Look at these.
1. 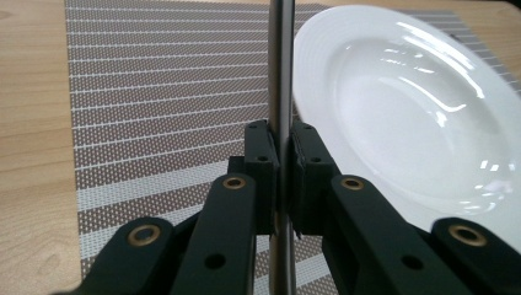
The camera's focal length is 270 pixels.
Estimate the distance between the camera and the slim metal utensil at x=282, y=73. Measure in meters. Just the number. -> 0.090
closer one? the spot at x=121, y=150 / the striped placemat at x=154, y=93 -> spot at x=121, y=150
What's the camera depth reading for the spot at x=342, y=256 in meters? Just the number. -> 0.072
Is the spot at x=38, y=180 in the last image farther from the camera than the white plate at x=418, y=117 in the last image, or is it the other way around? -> white plate at x=418, y=117 in the last image
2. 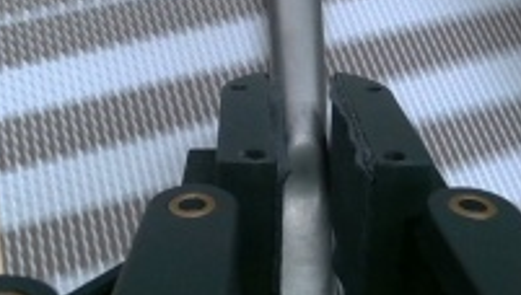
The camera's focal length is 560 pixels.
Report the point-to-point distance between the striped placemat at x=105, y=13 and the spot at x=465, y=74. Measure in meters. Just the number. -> 0.081
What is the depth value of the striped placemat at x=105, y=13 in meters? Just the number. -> 0.124
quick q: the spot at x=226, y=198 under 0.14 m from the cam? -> Yes
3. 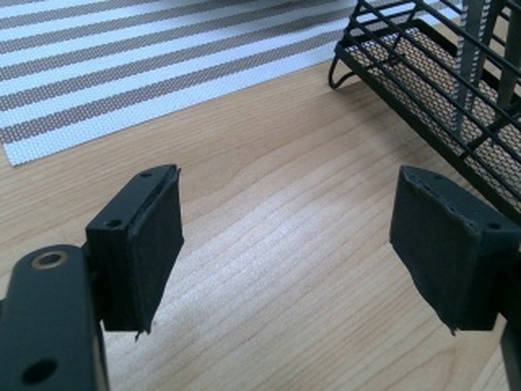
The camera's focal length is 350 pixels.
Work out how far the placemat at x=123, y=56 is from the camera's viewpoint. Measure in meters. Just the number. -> 0.221
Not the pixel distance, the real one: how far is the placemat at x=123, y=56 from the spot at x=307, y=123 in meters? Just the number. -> 0.122
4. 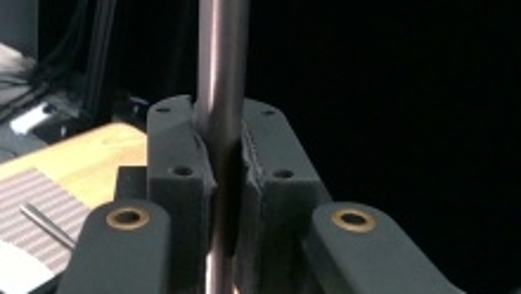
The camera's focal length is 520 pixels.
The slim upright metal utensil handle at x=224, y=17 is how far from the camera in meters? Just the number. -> 0.087
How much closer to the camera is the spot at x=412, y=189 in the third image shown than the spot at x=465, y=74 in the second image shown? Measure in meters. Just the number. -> 0.033
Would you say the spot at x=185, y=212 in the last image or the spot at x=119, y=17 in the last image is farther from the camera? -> spot at x=119, y=17 in the last image
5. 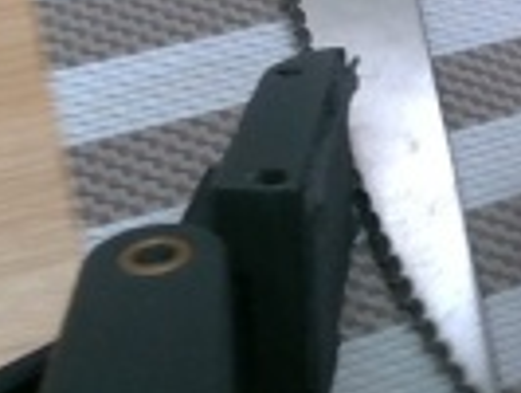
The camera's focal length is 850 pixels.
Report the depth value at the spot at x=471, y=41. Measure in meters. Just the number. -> 0.119
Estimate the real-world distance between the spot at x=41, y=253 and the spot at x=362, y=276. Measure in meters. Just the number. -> 0.039
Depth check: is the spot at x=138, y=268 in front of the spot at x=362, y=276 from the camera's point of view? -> Yes
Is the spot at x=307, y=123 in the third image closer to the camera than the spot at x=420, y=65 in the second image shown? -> No
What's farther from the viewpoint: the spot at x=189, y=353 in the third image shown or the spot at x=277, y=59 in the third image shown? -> spot at x=277, y=59 in the third image shown
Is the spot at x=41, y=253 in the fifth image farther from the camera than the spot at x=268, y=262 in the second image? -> Yes
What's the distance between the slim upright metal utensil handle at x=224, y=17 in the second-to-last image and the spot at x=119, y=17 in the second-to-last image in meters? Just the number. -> 1.596
